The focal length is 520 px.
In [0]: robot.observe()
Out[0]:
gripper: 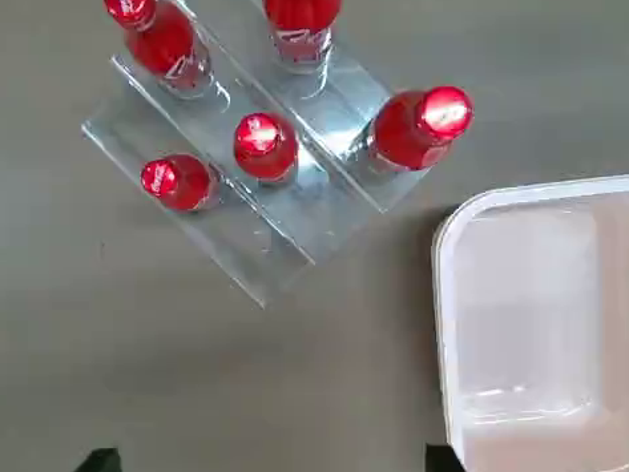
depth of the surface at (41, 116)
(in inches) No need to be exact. 23 inches
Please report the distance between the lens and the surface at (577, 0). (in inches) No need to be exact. 23 inches
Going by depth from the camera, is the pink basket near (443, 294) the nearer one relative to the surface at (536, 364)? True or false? true
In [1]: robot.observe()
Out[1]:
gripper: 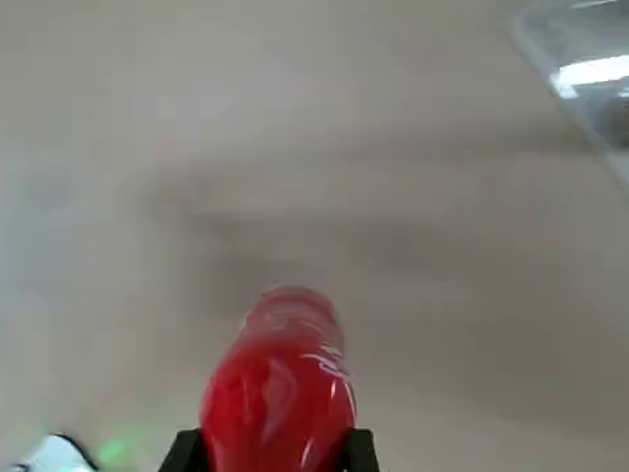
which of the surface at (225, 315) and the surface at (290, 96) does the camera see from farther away the surface at (225, 315)
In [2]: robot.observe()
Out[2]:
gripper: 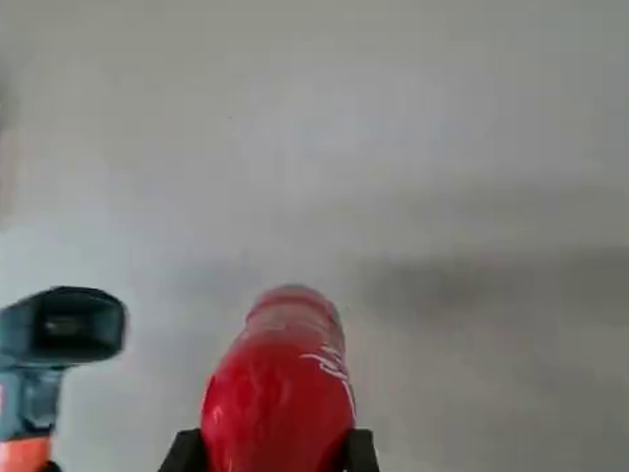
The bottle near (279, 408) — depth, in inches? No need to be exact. 6 inches
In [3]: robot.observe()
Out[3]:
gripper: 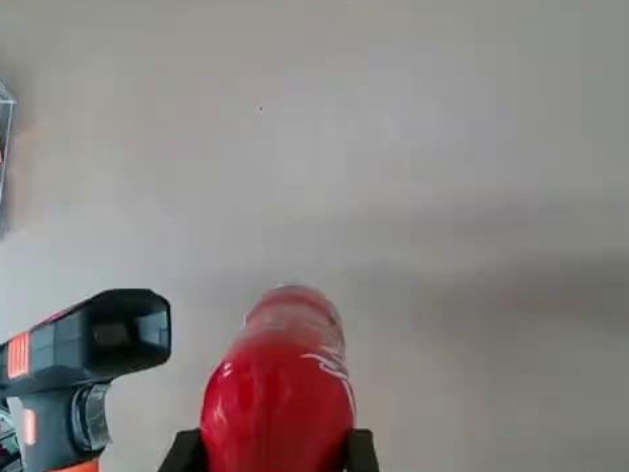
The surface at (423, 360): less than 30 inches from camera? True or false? true
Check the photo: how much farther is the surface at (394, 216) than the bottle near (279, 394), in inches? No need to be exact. 13 inches
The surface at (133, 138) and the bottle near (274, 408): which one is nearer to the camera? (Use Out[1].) the bottle near (274, 408)
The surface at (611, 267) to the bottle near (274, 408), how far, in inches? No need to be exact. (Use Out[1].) 18 inches
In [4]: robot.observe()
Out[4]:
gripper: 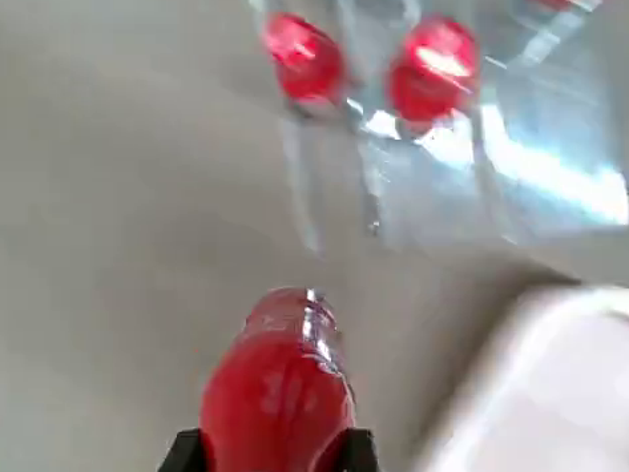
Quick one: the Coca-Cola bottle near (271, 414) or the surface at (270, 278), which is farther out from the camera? the surface at (270, 278)
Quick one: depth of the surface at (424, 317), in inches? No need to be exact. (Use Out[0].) 24 inches
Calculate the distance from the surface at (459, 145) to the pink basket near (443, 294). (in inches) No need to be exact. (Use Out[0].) 8 inches
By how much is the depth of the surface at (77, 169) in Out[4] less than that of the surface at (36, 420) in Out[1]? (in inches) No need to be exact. 21 inches
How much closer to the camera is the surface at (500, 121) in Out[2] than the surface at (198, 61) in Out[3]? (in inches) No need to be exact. 8 inches
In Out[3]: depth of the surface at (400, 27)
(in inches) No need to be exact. 18 inches
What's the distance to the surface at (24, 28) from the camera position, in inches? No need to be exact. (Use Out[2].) 31 inches
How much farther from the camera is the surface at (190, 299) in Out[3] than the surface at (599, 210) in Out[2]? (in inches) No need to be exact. 12 inches
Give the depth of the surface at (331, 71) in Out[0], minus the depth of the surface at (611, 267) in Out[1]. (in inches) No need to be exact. 3 inches
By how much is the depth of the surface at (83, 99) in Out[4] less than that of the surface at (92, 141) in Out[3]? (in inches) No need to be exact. 8 inches
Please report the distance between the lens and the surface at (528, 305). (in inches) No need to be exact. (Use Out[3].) 17 inches
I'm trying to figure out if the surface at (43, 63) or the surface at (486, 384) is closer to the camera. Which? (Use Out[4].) the surface at (486, 384)
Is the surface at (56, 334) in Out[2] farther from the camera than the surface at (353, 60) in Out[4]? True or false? false
